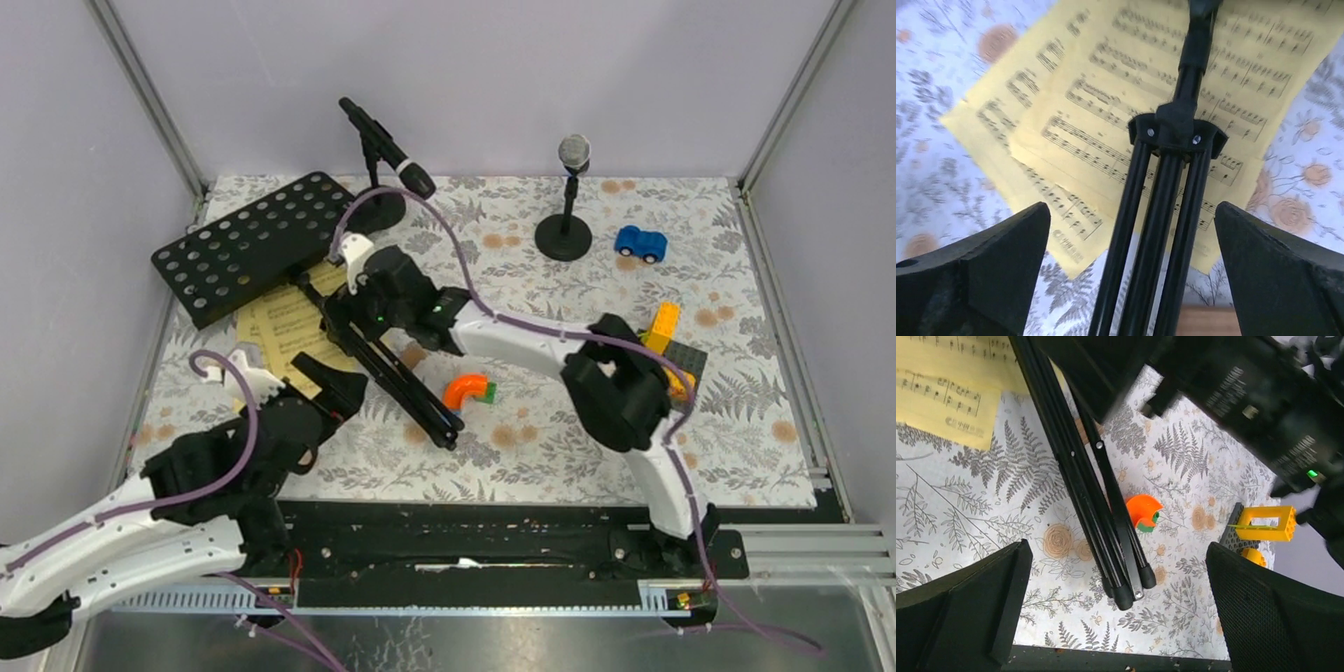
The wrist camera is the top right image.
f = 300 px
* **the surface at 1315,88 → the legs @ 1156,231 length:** 0.181m
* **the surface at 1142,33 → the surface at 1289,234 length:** 0.240m
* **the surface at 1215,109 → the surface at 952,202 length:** 0.258m
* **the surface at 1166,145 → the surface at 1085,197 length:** 0.095m
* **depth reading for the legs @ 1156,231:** 0.198m
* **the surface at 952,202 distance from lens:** 0.295m
